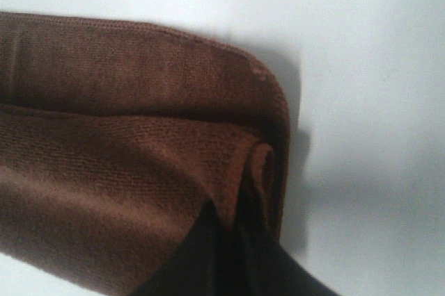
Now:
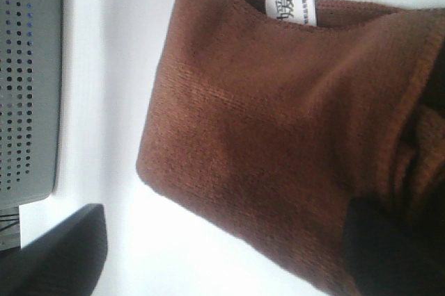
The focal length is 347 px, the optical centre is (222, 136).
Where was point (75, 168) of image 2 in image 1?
out of view
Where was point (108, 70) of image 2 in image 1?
out of view
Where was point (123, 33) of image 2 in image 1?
out of view
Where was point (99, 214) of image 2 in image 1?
on the gripper
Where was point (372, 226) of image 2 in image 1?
on the gripper
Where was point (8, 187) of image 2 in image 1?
out of view
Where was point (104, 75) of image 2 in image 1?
out of view
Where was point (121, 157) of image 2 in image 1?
out of view
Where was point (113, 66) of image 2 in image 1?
out of view
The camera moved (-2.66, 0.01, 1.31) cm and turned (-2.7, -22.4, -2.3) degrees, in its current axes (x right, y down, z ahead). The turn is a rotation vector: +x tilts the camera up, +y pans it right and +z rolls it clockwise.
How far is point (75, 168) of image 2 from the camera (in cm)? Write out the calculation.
Same point in image 1: out of view, so can't triangulate
Depth ~ 32.5 cm
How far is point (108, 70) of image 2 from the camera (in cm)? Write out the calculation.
Same point in image 1: out of view, so can't triangulate
Depth ~ 27.3 cm
